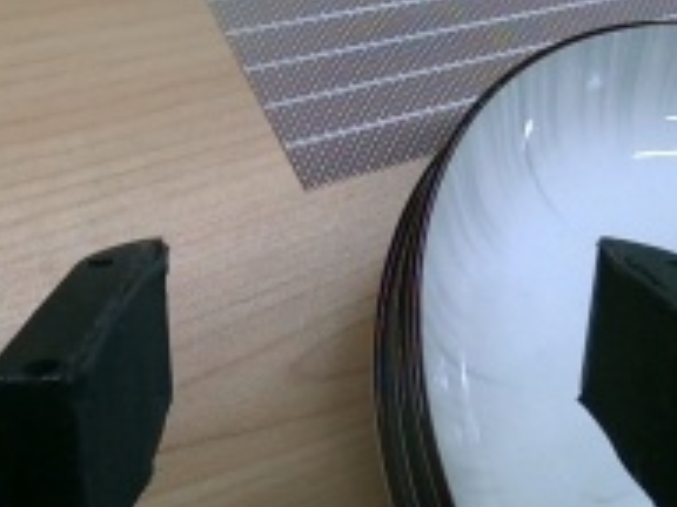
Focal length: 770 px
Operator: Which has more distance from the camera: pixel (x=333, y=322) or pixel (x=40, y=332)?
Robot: pixel (x=333, y=322)
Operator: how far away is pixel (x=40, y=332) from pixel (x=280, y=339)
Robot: 9.2 cm
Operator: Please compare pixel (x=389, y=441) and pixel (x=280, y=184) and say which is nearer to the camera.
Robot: pixel (x=389, y=441)
